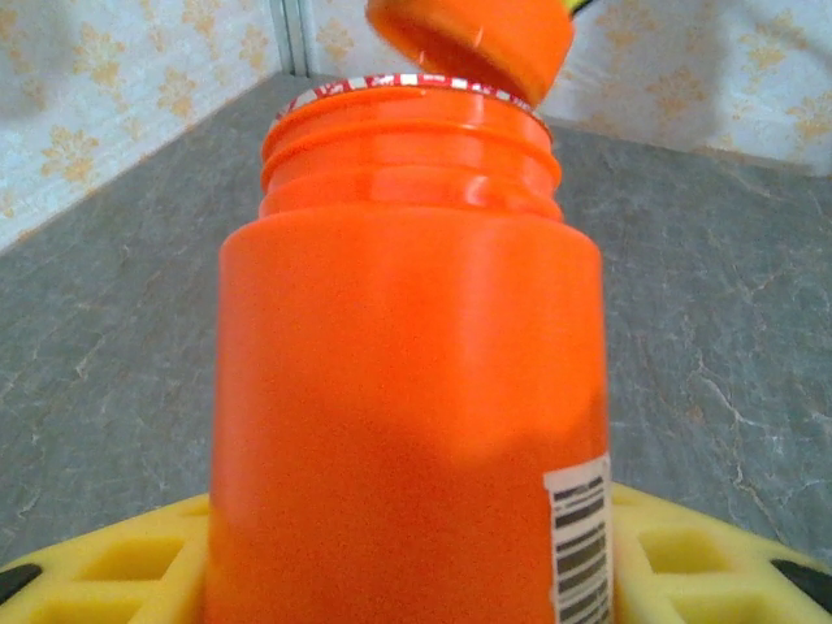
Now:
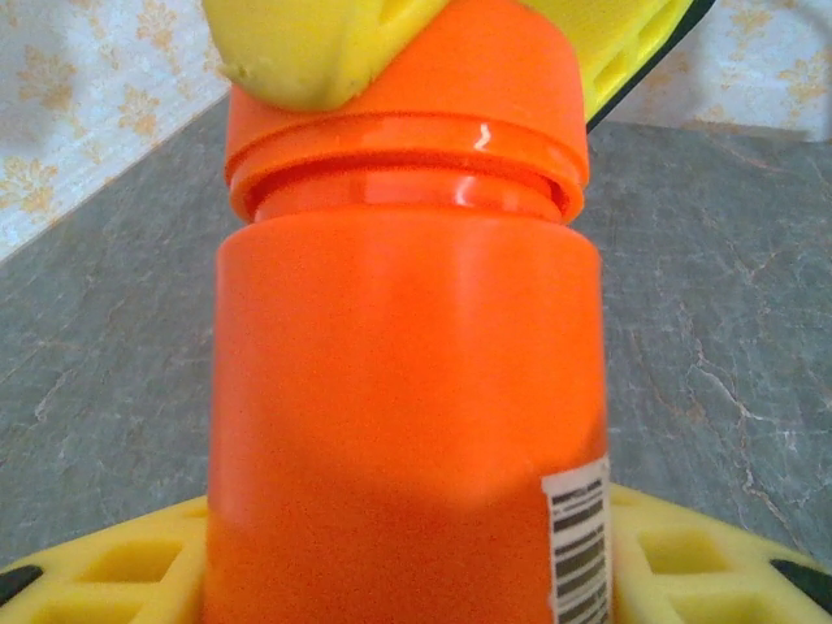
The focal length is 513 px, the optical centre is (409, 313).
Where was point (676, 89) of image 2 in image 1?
[690, 115]
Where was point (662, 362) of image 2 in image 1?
[665, 366]
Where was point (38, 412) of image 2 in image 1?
[79, 370]
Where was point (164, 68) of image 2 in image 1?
[204, 53]
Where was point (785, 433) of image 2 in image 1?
[774, 438]
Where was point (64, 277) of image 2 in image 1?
[101, 245]
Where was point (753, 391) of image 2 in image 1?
[747, 399]
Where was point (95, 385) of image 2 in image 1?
[133, 348]
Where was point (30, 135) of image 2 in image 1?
[77, 107]
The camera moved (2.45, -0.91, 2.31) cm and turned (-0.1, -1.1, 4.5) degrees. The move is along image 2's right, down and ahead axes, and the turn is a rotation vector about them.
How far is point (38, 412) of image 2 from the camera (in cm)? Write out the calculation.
Match in image 1: (79, 370)
Lens distortion: small
Without the rotation = (79, 370) rotated by (0.1, 1.1, -4.5) degrees = (98, 393)
Shift in x = 98 − 38 = 60 px
Pixels from centre = 98 − 409 = -311 px
Depth = (focal length × move right − pixels from centre × move ahead) ÷ shift = (513 × 2.45 − (-311) × 2.31) ÷ 60 = (1256.85 − (-718.41)) ÷ 60 = 1975.26 ÷ 60 = 32.9 cm
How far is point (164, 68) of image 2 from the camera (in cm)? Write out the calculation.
Match in image 1: (204, 53)
Lens distortion: small
Without the rotation = (204, 53) rotated by (0.1, 1.1, -4.5) degrees = (196, 70)
Shift in x = 196 − 164 = 32 px
Pixels from centre = 196 − 409 = -213 px
Depth = (focal length × move right − pixels from centre × move ahead) ÷ shift = (513 × 2.45 − (-213) × 2.31) ÷ 32 = (1256.85 − (-492.03)) ÷ 32 = 1748.88 ÷ 32 = 54.7 cm
